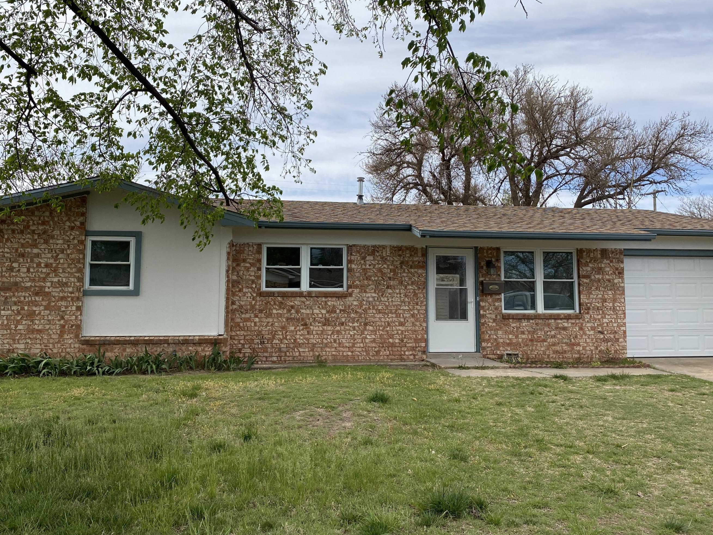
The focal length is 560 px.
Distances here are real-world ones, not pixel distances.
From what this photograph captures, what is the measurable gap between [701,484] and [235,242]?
9.39 meters

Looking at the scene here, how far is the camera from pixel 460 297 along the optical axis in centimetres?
1259

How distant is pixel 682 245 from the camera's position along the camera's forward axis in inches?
513

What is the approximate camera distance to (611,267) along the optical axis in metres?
12.8

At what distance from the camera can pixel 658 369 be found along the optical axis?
11.0 meters

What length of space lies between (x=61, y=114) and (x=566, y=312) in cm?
1055

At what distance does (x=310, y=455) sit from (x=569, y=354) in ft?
29.8

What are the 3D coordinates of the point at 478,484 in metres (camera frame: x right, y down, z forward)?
(0.94, 1.67, 4.36)

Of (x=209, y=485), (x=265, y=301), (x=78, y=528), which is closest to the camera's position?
(x=78, y=528)

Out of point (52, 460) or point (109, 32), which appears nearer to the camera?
point (52, 460)

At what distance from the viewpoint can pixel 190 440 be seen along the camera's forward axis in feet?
17.9

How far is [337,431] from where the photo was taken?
234 inches

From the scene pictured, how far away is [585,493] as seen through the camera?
4.27m

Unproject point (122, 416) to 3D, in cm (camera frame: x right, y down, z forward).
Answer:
(-269, 171, 651)

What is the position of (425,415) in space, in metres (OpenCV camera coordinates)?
(0.81, 1.73, 6.61)

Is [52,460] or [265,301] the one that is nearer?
[52,460]

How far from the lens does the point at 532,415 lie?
6.75 metres

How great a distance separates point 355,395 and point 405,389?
844mm

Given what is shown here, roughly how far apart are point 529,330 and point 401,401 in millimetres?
6109

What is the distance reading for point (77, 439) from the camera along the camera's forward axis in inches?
213

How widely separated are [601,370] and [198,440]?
8393mm

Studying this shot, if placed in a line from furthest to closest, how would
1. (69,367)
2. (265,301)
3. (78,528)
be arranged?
(265,301)
(69,367)
(78,528)

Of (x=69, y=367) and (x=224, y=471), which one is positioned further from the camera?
(x=69, y=367)
